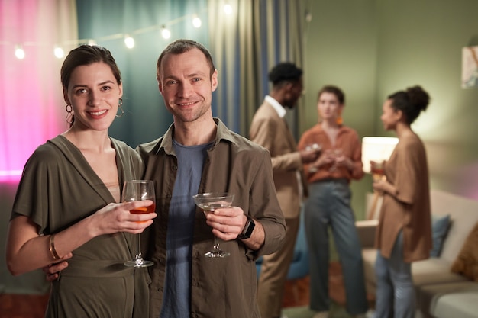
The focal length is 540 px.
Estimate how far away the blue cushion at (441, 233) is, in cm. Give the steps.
Edge pixels: (439, 217), (437, 257)
Actual size ≈ 26.4 cm
Size in the image = √((439 - 437)² + (257 - 217)²) = 40 px
Depth = focal length · actual size / size in the image = 540 · 26.4 / 40 = 356.4 cm
